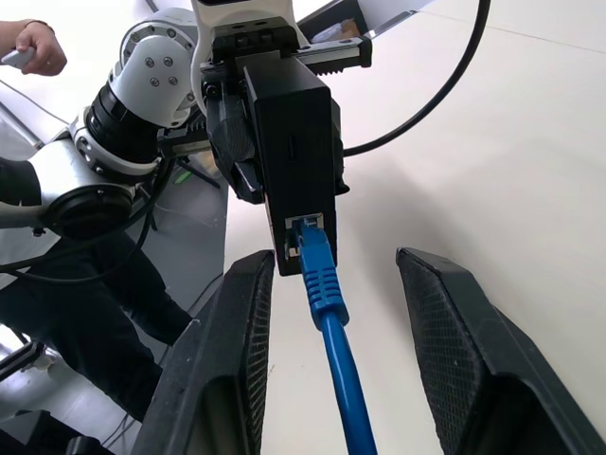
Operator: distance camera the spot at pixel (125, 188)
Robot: It's roughly 27.6 centimetres from the lens.
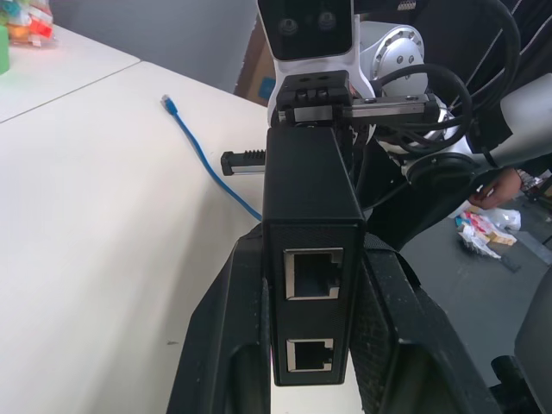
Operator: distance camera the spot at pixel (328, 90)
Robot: It's roughly 16.4 centimetres from the lens.
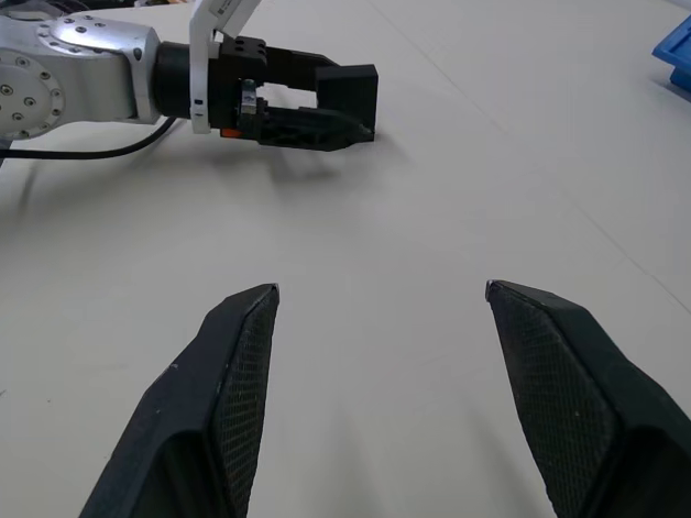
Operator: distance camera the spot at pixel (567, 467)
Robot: It's roughly 7.0 centimetres from the lens.
